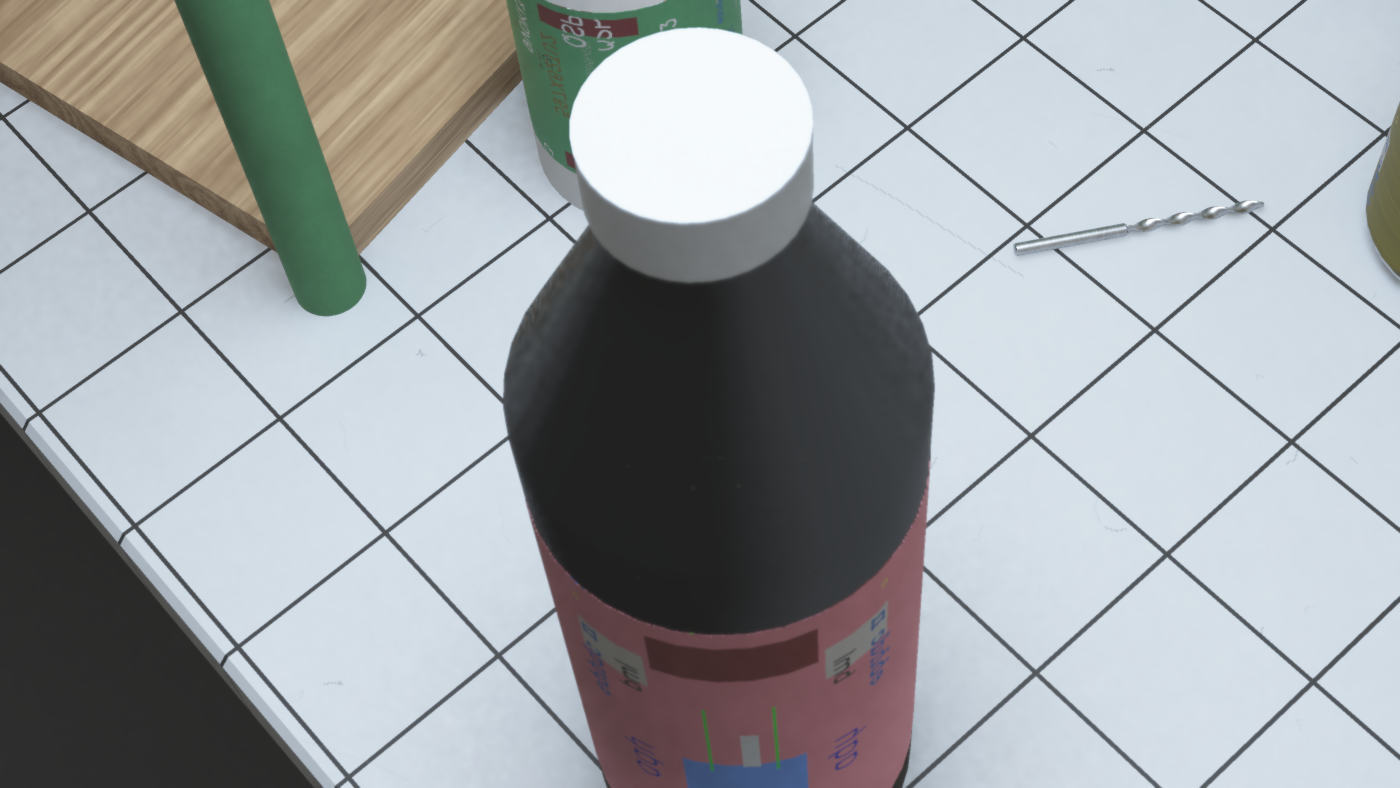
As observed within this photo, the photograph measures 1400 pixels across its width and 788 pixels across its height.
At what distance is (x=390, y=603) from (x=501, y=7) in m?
0.16

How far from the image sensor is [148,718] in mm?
1195

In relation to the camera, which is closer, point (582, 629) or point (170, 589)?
point (582, 629)

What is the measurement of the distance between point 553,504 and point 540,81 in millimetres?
188

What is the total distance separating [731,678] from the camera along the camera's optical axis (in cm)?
33.3

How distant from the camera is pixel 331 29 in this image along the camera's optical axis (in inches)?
20.78

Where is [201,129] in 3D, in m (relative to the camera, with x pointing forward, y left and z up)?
(0.514, 0.120, 0.064)

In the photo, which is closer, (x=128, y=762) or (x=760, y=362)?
(x=760, y=362)

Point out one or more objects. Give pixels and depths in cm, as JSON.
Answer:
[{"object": "bottle", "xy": [724, 438], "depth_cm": 28.8}]

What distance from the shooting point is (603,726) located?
0.38 metres

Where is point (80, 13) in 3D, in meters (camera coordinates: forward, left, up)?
(0.535, 0.155, 0.095)

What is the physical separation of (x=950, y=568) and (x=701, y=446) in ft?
0.59

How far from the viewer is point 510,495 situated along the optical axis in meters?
0.47

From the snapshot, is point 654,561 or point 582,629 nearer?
point 654,561

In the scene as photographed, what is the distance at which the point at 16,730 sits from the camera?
119.6 centimetres

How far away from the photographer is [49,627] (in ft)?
4.03

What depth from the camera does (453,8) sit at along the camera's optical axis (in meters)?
0.53

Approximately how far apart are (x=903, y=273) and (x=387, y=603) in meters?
0.14
